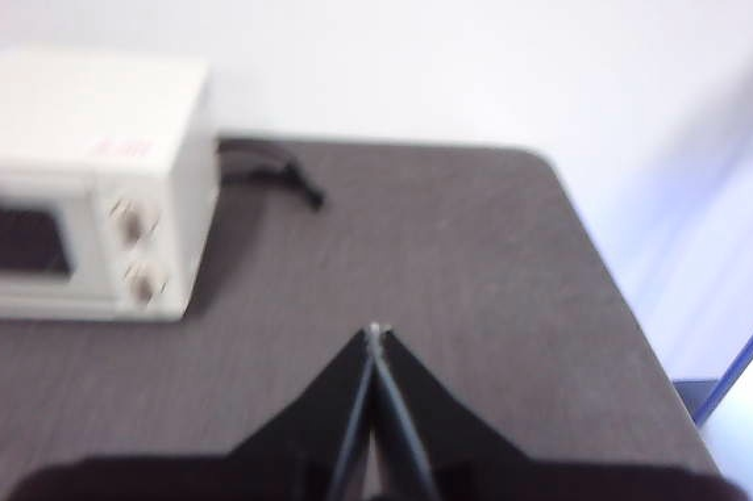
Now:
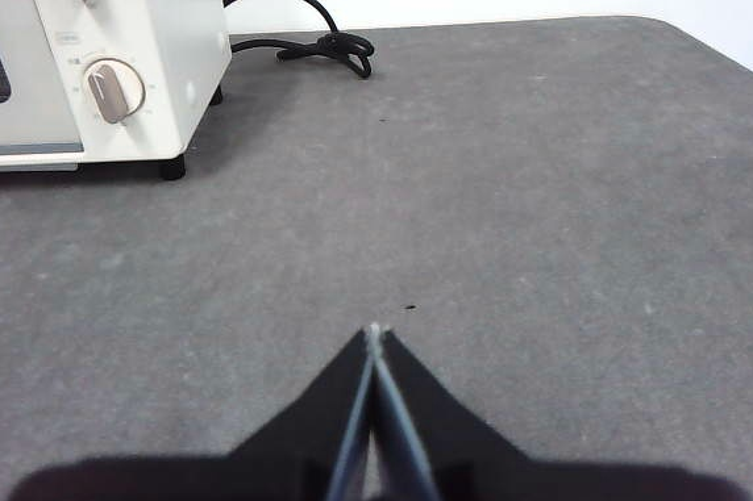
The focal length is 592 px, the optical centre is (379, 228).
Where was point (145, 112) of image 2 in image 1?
[164, 292]
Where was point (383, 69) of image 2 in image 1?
[332, 199]
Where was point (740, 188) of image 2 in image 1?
[543, 360]
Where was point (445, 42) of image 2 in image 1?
[381, 168]
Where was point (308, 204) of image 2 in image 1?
[269, 352]
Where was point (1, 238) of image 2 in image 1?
[62, 371]
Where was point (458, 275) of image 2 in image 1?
hidden
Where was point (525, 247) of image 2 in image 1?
hidden
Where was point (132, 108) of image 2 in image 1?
[157, 292]
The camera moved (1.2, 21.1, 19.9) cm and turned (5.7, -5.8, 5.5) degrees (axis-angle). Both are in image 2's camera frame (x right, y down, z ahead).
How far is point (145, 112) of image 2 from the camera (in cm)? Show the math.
In image 1: (164, 292)
Lens distortion: small
With the camera's turn undone = (164, 292) rotated by (-5.7, 5.8, -5.5) degrees = (236, 367)
Disparity in y = 367 - 112 = 255 px
Pixels from centre = 367 - 228 = 139 px
Depth = (focal length × move down - pixels from centre × move ahead) / disparity = (592 × 21.1 - 139 × 19.9) / 255 = (12491.2 - 2766.1) / 255 = 9725.1 / 255 = 38.1 cm
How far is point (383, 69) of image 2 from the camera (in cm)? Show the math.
In image 1: (332, 199)
Lens distortion: small
With the camera's turn undone = (332, 199) rotated by (-5.7, 5.8, -5.5) degrees = (392, 260)
Disparity in y = 260 - 69 = 191 px
Pixels from centre = 260 - 228 = 32 px
Depth = (focal length × move down - pixels from centre × move ahead) / disparity = (592 × 21.1 - 32 × 19.9) / 191 = (12491.2 - 636.8) / 191 = 11854.4 / 191 = 62.1 cm
